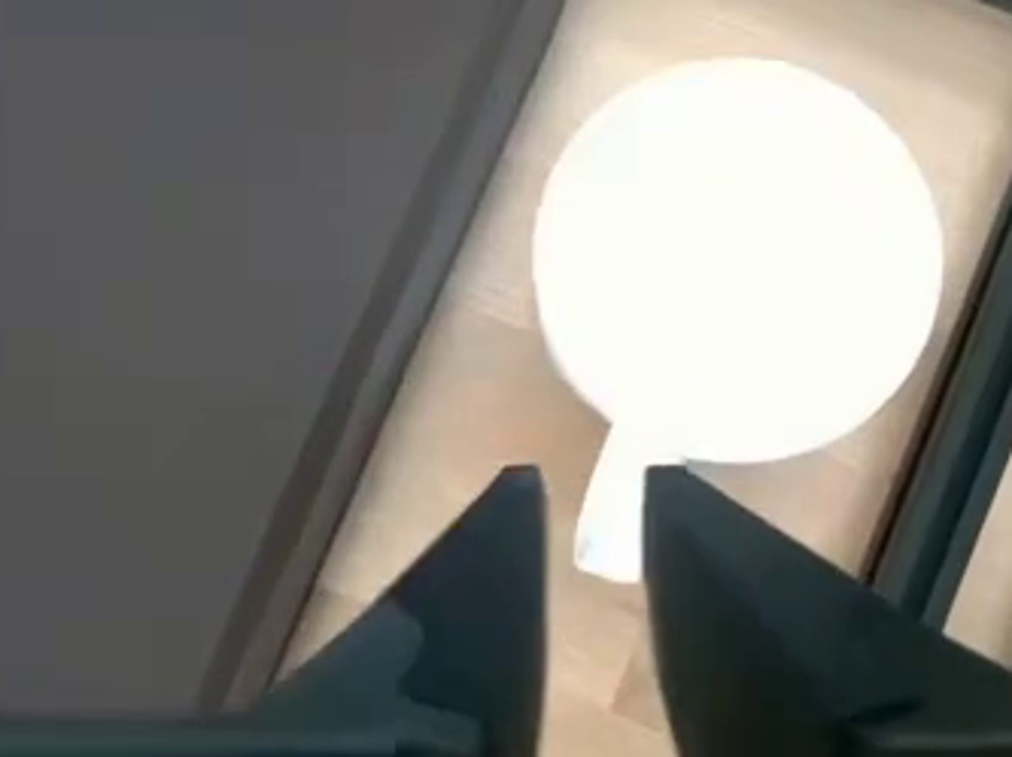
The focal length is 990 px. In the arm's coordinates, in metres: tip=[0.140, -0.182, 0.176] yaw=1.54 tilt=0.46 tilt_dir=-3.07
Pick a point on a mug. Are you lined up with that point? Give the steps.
Mug: pixel (736, 259)
Going straight down, the gripper lands at: (559, 466)
Error right in the picture ≈ 0.035 m
Error up in the picture ≈ 0.045 m
Picture right, in the arm's axes = (cos(yaw), sin(yaw)) = (cos(1.54), sin(1.54)) = (0.031, 1.000)
Picture up, in the arm's axes = (-sin(yaw), cos(yaw)) = (-1.000, 0.031)
Move = error right · picture right + error up · picture up = 0.035 · (0.031, 1.000) + 0.045 · (-1.000, 0.031) = (-0.044, 0.036) m
New position = tip + move = (0.140, -0.182) + (-0.044, 0.036) = (0.096, -0.146) m
Distance to move = √((-0.044)² + 0.036²) = 0.057 m
Lined up (within 0.02 m)? 0.057 ≥ 0.02, so no
